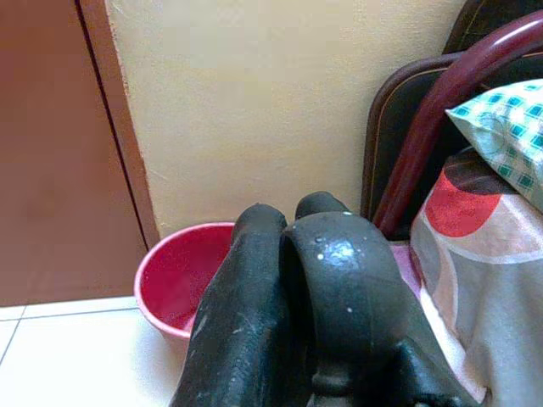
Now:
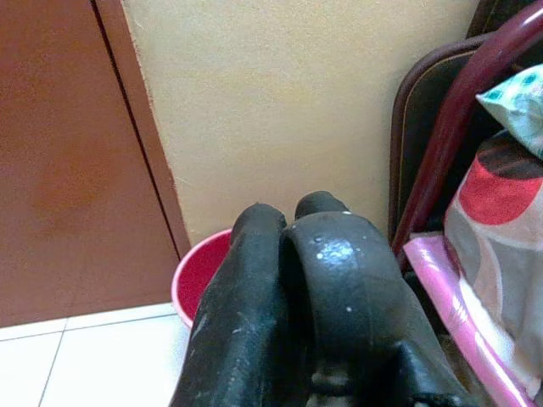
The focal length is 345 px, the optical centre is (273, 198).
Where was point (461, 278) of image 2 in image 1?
[422, 288]
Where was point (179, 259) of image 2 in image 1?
[147, 252]
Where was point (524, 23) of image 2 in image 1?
[493, 44]
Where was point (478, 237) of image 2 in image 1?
[439, 249]
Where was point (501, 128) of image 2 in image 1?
[468, 143]
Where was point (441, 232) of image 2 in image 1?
[407, 242]
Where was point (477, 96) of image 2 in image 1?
[446, 111]
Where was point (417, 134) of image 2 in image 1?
[390, 143]
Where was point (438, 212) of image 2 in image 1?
[405, 221]
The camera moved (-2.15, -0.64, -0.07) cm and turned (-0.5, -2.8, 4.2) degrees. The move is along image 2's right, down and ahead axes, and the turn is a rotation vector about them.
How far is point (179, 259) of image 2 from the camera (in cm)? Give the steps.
Same point in image 1: (147, 252)
Lens distortion: small
Without the rotation = (147, 252) rotated by (0.5, 2.8, -4.2) degrees = (170, 256)
Shift in x = 170 - 179 = -9 px, too small to triangulate
Estimated depth ~ 80.6 cm
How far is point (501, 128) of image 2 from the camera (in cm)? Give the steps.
Same point in image 1: (468, 143)
Lens distortion: small
Without the rotation = (468, 143) rotated by (0.5, 2.8, -4.2) degrees = (486, 123)
Shift in x = 486 - 501 = -15 px
Pixels from centre = 486 - 273 = 213 px
Depth = (focal length * move right - pixels from centre * move ahead) / shift = (345 * (-2.15) - 213 * (-0.07)) / (-15) = (-741.75 - (-14.91)) / (-15) = -726.84 / (-15) = 48.5 cm
